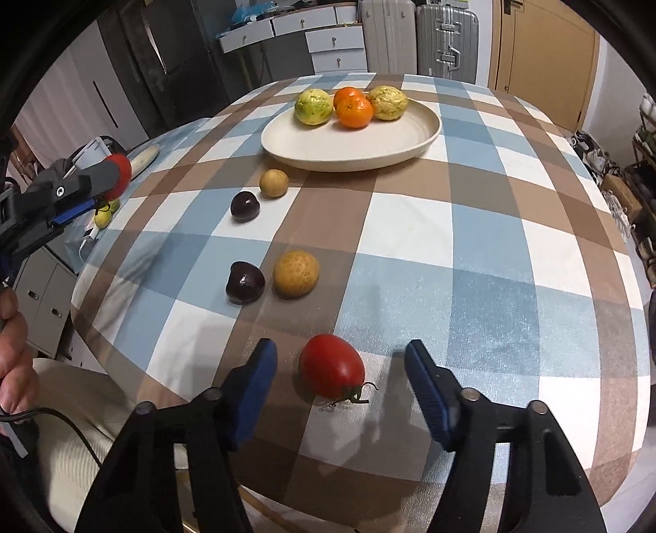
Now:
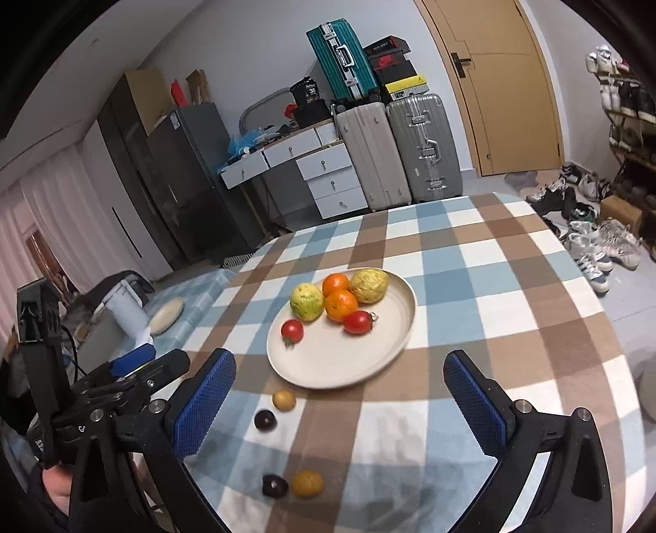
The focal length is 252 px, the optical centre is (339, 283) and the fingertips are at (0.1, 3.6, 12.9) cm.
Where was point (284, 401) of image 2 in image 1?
[275, 180]
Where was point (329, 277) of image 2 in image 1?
[343, 89]
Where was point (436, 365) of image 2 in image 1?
[458, 177]
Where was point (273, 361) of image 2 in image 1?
[268, 146]
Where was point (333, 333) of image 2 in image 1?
[341, 135]
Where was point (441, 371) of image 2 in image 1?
[464, 181]
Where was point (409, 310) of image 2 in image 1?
[428, 129]
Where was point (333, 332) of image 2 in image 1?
[342, 134]
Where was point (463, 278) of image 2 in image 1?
[481, 130]
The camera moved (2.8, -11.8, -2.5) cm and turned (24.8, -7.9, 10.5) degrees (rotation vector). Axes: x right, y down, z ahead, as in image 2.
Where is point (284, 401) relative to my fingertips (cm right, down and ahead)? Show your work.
In image 1: (275, 180)
Lens distortion: too large to triangulate
Depth ≈ 25.4 cm
Right of the camera ≈ -6.2 cm
Down from the camera ≈ 13.2 cm
Offset = (right, down, depth) - fingertips = (-6.2, 13.2, 25.4) - (0.1, 3.6, 12.9) = (-6.3, 9.6, 12.5) cm
If I closed now, would that point be between the fingertips? no
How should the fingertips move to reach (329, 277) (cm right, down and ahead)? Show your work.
In image 1: (343, 89)
Lens distortion: too large to triangulate
Depth ≈ 36.6 cm
Right of the camera = (x - centre x) · depth / focal length = (329 - 339) · 36.6 / 252 = -1.5 cm
Down from the camera = (y - centre y) · depth / focal length = (277 - 283) · 36.6 / 252 = -0.9 cm
Offset = (right, down, depth) - fingertips = (-1.5, -0.9, 36.6) - (0.1, 3.6, 12.9) = (-1.6, -4.5, 23.7) cm
If I closed now, would that point be between the fingertips? no
